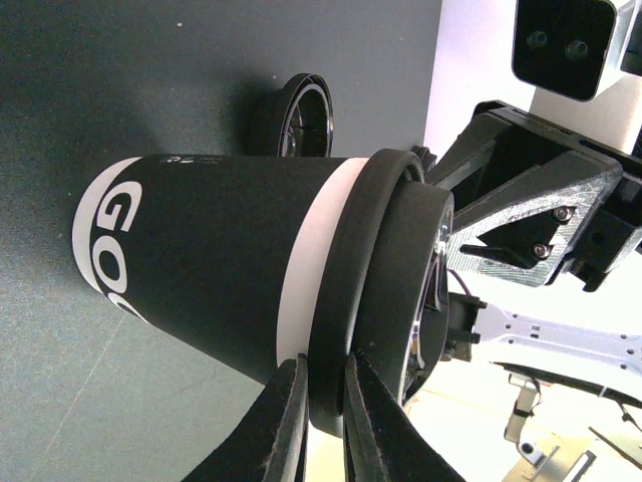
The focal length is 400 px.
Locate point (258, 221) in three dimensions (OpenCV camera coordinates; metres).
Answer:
(-0.016, -0.006, 0.100)

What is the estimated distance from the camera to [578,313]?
73.3cm

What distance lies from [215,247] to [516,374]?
897 millimetres

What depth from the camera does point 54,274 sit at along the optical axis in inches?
5.44

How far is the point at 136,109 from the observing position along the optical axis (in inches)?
6.08

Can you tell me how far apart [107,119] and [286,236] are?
9.6cm

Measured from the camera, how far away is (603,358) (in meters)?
0.42

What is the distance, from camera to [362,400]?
2.76 inches

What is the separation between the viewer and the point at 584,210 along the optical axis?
0.567 feet

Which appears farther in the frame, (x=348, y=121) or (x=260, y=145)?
(x=348, y=121)

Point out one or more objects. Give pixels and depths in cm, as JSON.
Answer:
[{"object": "cup", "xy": [211, 261], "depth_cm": 10.2}]

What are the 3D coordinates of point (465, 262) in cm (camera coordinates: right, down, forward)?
(6.5, 0.8, 17.9)

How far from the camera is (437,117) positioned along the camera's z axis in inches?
28.66

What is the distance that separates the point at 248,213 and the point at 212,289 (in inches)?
0.85

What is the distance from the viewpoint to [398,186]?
103mm

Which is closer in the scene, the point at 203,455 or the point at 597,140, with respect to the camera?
the point at 597,140

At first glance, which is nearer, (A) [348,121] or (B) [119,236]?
(B) [119,236]

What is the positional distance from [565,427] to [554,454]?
7.3cm
